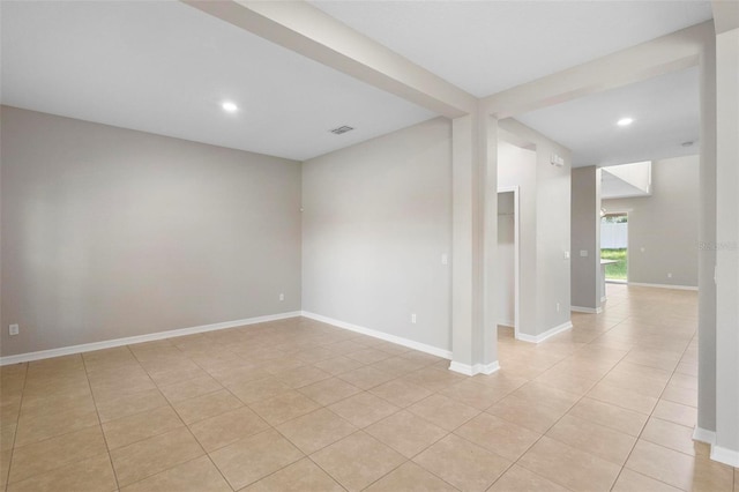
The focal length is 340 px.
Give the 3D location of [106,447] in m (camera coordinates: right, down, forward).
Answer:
(-1.78, 1.36, 2.28)

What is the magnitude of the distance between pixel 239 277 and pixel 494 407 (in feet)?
14.2

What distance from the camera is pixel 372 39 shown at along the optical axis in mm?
2521

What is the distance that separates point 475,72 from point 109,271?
4.95 m

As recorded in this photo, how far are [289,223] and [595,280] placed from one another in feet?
19.8

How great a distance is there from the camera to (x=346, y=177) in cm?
545

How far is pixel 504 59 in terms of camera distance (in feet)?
9.13

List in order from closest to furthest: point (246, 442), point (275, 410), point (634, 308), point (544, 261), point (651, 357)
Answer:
point (246, 442) → point (275, 410) → point (651, 357) → point (544, 261) → point (634, 308)

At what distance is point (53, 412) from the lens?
2.73 meters

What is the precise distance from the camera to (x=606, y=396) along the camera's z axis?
3.04m

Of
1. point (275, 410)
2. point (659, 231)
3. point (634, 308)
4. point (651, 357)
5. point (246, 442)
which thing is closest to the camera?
point (246, 442)

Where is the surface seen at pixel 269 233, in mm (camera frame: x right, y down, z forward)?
(-1773, -215, 5973)

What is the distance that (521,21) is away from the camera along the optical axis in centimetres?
230

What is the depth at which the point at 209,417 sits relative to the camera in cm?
268

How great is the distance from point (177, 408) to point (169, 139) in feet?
12.4

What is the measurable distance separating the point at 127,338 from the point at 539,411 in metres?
5.00

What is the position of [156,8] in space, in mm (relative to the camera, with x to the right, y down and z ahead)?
(-1402, -1561, 2213)

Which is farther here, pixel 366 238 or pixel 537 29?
pixel 366 238

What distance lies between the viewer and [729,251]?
2084mm

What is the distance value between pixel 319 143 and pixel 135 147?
252 cm

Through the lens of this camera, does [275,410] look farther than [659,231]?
No

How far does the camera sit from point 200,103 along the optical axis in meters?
3.72

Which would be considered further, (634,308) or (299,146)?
(634,308)
